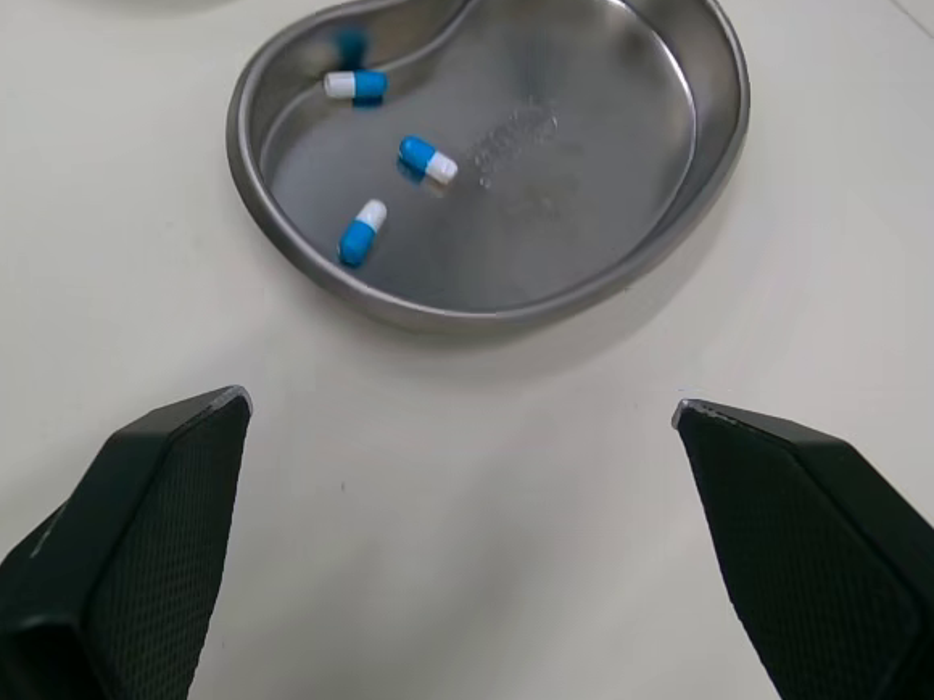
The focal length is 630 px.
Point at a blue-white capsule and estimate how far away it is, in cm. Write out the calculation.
Pixel: (359, 84)
Edge pixels: (324, 85), (387, 85)
Size in pixels = 387 - 324 = 63 px
True size ≈ 2.0 cm
Distance = focal length * true size / size in pixels = 630 * 2.0 / 63 = 20.0 cm
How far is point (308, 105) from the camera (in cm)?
18.7
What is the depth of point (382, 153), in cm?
19.3
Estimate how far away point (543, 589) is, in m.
0.153
